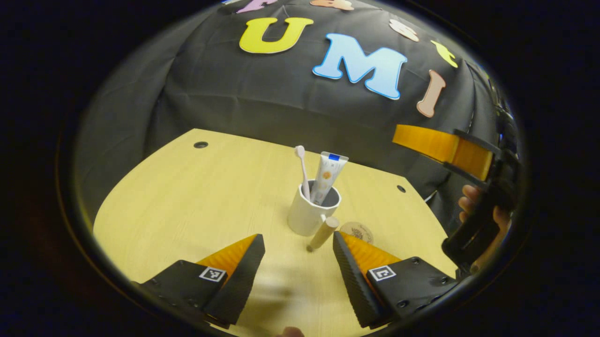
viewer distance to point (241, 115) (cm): 59
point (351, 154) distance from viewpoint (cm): 71
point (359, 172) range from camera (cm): 67
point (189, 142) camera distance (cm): 49
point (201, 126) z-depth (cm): 61
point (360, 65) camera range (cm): 43
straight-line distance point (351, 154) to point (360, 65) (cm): 49
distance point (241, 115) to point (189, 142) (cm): 27
